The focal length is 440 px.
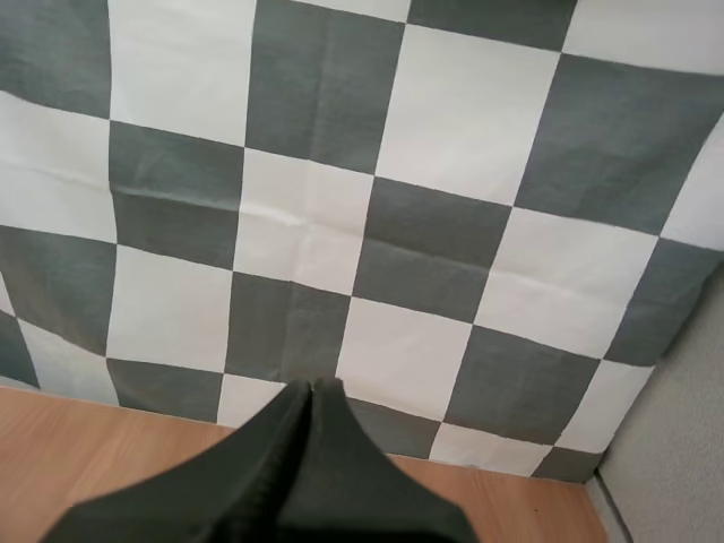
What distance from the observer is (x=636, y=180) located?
18.04 inches

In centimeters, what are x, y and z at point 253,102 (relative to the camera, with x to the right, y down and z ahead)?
(-12.1, -19.1, 47.9)

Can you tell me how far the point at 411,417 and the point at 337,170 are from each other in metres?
0.355

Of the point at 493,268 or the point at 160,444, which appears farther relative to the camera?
the point at 160,444

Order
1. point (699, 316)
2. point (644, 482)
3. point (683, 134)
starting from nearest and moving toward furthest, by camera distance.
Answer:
point (683, 134)
point (699, 316)
point (644, 482)

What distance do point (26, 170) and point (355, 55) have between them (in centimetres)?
41.2

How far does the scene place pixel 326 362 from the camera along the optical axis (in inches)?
23.58

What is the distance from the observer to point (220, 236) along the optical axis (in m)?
0.544

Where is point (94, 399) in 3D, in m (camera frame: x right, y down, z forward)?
(-0.396, 0.182, 0.636)

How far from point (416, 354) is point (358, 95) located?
0.324 m

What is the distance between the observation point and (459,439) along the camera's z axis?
0.624 metres

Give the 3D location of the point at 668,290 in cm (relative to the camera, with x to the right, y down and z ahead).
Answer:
(34.4, 1.6, 49.3)

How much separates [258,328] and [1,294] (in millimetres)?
363

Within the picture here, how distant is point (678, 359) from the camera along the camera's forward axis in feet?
1.701

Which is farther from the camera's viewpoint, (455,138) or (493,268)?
(493,268)

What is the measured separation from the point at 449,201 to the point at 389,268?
0.108 meters

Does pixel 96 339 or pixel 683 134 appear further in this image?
pixel 96 339

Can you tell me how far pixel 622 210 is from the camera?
471 mm

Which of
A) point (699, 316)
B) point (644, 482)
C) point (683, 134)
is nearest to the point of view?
point (683, 134)

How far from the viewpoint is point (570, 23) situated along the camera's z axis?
1.366 ft

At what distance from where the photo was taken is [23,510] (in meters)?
0.481

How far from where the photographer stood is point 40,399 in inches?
23.67

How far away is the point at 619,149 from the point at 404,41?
0.248m
